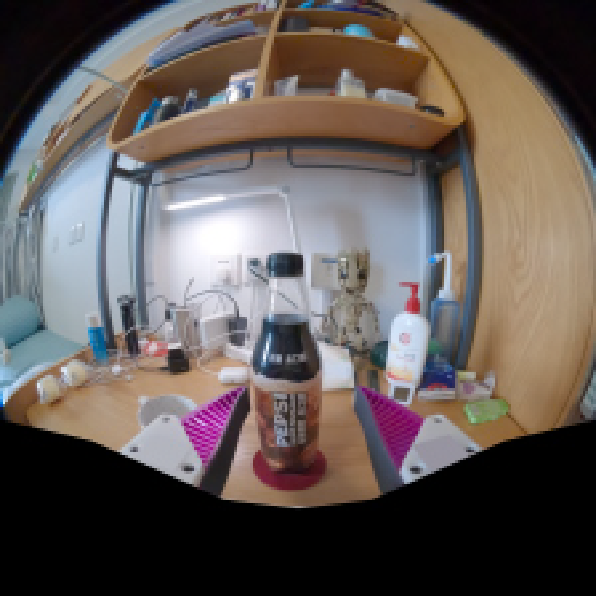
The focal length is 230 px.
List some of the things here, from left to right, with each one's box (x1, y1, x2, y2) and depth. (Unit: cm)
1. black cylindrical bottle: [117, 295, 141, 357]; 44.6 cm
2. white cup: [138, 394, 197, 428]; 25.2 cm
3. white desk lamp: [165, 186, 301, 253]; 50.4 cm
4. black power adapter: [168, 343, 189, 375]; 43.8 cm
5. black power adapter: [229, 317, 247, 346]; 54.1 cm
6. dark red coaster: [253, 450, 327, 490]; 21.2 cm
7. black cylindrical bottle: [253, 253, 322, 471]; 17.1 cm
8. metal robot figurine: [322, 250, 378, 354]; 49.0 cm
9. white pump bottle: [386, 282, 431, 404]; 37.4 cm
10. blue box: [418, 362, 455, 399]; 36.9 cm
11. blue bottle: [428, 253, 460, 365]; 48.8 cm

